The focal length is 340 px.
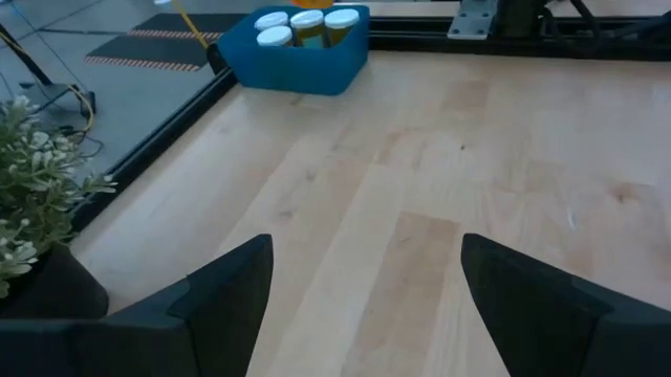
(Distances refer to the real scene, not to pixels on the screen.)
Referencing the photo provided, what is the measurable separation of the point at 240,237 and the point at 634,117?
0.39 metres

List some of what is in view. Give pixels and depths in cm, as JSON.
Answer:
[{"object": "blue bin", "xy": [297, 52], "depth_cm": 40.2}]

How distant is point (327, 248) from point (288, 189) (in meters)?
0.08

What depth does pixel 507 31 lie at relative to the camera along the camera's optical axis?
43.0cm

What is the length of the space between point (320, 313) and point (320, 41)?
35.9cm

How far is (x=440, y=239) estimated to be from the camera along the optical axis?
269 mm

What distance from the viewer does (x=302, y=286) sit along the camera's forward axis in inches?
10.26

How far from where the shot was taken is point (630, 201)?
0.865 ft

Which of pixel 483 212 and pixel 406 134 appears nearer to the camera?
pixel 483 212

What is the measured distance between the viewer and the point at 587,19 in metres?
0.39

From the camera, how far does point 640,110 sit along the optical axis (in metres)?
0.33

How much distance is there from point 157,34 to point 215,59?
10.788 ft

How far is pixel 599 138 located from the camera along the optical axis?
312 mm

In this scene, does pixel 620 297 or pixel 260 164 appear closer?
pixel 620 297

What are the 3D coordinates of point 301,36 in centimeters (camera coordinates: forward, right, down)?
(45.0, -4.9, -20.7)

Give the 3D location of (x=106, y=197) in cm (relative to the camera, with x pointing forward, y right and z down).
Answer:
(35.8, -24.7, 0.6)

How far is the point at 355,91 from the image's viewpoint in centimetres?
43.4

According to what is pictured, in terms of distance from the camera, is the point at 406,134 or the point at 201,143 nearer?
the point at 406,134
